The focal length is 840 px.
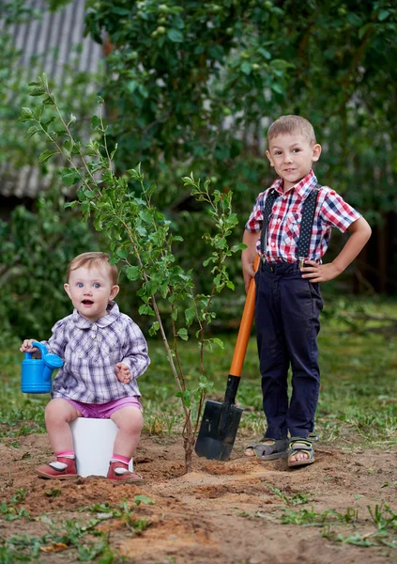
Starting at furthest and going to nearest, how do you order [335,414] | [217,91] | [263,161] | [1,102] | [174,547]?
[1,102], [263,161], [217,91], [335,414], [174,547]

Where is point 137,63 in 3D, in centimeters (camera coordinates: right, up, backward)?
(-40, 143, -547)

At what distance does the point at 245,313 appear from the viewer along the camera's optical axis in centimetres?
386

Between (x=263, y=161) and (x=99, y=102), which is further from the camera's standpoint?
(x=263, y=161)

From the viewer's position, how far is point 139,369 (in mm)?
3279

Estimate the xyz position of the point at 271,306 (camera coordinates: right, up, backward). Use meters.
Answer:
(0.32, -0.11, -3.66)

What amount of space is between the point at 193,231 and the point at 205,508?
5503 millimetres

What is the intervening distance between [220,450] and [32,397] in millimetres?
2111

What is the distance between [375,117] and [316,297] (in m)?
5.09

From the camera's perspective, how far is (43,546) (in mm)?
2436

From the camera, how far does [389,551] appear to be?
7.73 ft

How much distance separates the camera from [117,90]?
5.54m

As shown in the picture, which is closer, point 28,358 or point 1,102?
point 28,358

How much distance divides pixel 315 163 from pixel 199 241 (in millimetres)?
1642

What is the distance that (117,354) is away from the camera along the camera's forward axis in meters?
3.32

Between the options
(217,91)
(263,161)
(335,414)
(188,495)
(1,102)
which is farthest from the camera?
(1,102)

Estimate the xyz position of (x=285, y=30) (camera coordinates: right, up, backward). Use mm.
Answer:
(638, 1835, -6117)

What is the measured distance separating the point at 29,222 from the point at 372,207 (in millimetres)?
6815

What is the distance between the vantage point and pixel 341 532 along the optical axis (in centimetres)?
251

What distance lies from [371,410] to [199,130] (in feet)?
8.39

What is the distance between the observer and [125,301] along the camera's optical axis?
8211 millimetres

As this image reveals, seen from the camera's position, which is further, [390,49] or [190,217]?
[190,217]

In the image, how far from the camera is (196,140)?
5.63 meters
